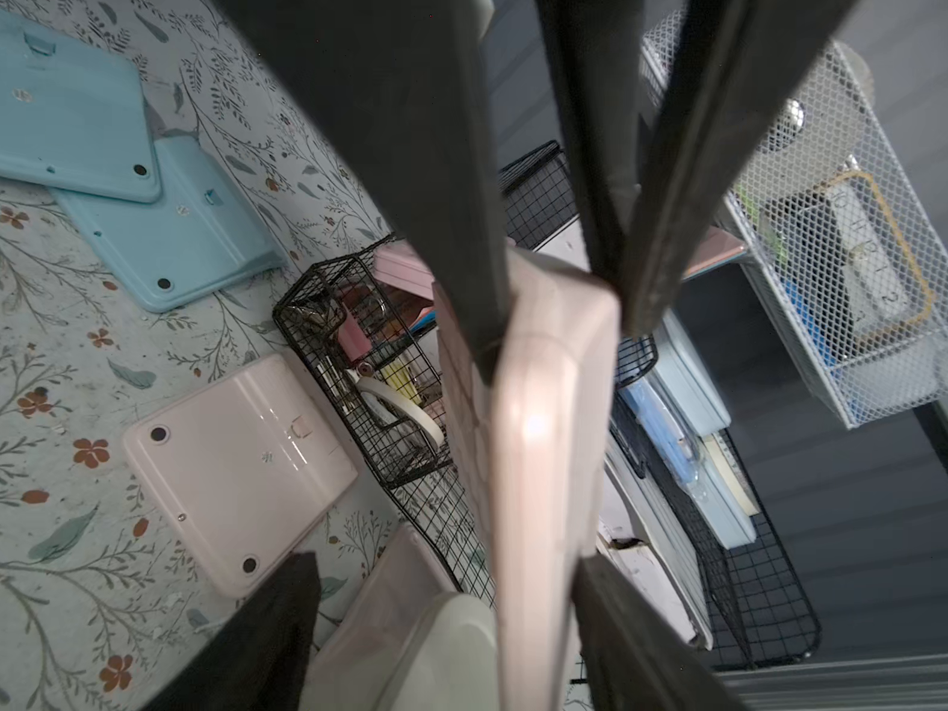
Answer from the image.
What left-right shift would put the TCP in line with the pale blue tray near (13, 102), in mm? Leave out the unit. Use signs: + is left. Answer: +271
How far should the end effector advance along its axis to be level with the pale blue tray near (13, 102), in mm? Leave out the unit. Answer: 218
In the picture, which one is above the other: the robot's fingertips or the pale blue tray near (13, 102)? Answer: the pale blue tray near (13, 102)
